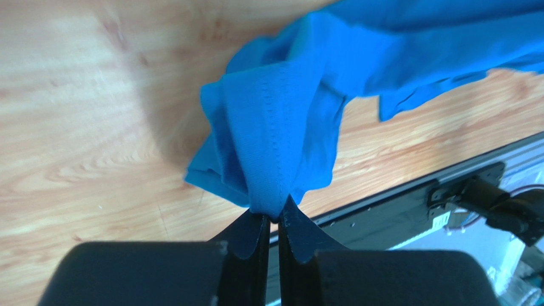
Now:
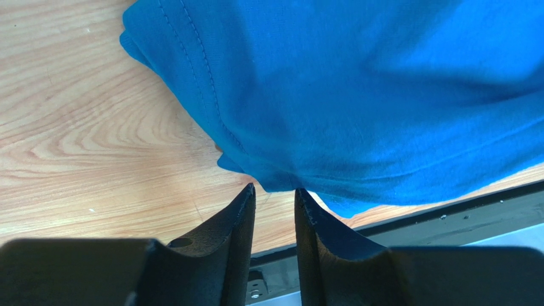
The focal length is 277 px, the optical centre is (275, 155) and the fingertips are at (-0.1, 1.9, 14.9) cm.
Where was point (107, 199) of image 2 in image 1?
[111, 198]
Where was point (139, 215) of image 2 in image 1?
[126, 213]
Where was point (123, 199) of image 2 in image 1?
[119, 199]
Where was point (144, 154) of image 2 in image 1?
[133, 167]
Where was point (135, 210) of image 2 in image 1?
[124, 208]
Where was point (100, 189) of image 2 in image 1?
[107, 191]
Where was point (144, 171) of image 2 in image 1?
[132, 179]
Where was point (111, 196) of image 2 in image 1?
[113, 197]
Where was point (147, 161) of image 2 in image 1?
[134, 172]
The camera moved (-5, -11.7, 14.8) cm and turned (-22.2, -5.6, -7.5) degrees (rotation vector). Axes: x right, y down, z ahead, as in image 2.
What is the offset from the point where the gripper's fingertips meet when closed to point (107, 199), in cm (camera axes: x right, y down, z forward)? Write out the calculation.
In image 1: (111, 198)
Lens distortion: small
With the camera's turn undone = (111, 198) rotated by (22.2, 5.6, 7.5) degrees = (145, 70)
Parallax in y = 70 - 199 = -129 px
Pixels from centre = 70 - 155 = -85 px
Depth = (focal length * move down - pixels from centre * move ahead) / parallax = (277 * (-11.7) - (-85) * 14.8) / (-129) = (-3240.9 - (-1258)) / (-129) = -1982.9 / (-129) = 15.4 cm
Right of the camera = (x - centre x) * depth / focal length = (107 - 275) * 15.4 / 277 = -9.3 cm
Down from the camera = (y - centre y) * depth / focal length = (199 - 155) * 15.4 / 277 = 2.4 cm
From the fingertips = (right, down, depth) - fingertips = (-9.3, 2.4, 15.4) - (-0.1, 1.9, 14.9) = (-9.2, 0.5, 0.5) cm
Between the fingers? no
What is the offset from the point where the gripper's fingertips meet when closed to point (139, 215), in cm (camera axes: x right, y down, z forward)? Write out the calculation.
In image 1: (126, 213)
Lens distortion: small
With the camera's turn undone = (126, 213) rotated by (22.2, 5.6, 7.5) degrees = (159, 87)
Parallax in y = 87 - 215 = -128 px
Pixels from centre = 87 - 155 = -68 px
Depth = (focal length * move down - pixels from centre * move ahead) / parallax = (277 * (-11.7) - (-68) * 14.8) / (-128) = (-3240.9 - (-1006.4)) / (-128) = -2234.5 / (-128) = 17.5 cm
Right of the camera = (x - centre x) * depth / focal length = (139 - 275) * 17.5 / 277 = -8.6 cm
Down from the camera = (y - centre y) * depth / focal length = (215 - 155) * 17.5 / 277 = 3.8 cm
From the fingertips = (right, down, depth) - fingertips = (-8.6, 3.8, 17.5) - (-0.1, 1.9, 14.9) = (-8.5, 1.9, 2.6) cm
Between the fingers? no
